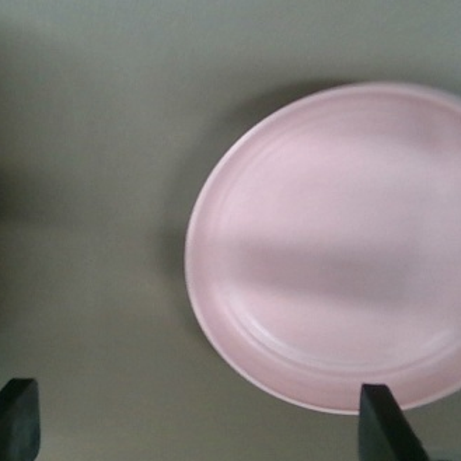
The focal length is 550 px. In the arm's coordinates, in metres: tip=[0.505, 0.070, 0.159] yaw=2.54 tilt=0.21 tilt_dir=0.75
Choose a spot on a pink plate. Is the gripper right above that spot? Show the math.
Pink plate: pixel (372, 240)
Spot straight below the gripper: (228, 236)
Offset right in the image ≈ 0.083 m
Offset up in the image ≈ -0.005 m
Image right, in the arm's axes = (cos(yaw), sin(yaw)) = (cos(2.54), sin(2.54)) = (-0.824, 0.566)
Image up, in the arm's axes = (-sin(yaw), cos(yaw)) = (-0.566, -0.824)
Move = offset right * image right + offset up * image up = 0.083 * (-0.824, 0.566) + (-0.005) * (-0.566, -0.824) = (-0.066, 0.051) m
New position = tip + move = (0.505, 0.070) + (-0.066, 0.051) = (0.439, 0.121) m
Distance to move = sqrt((-0.066)^2 + 0.051^2) = 0.083 m
Lined up (within 0.02 m)? 0.083 >= 0.02, so no
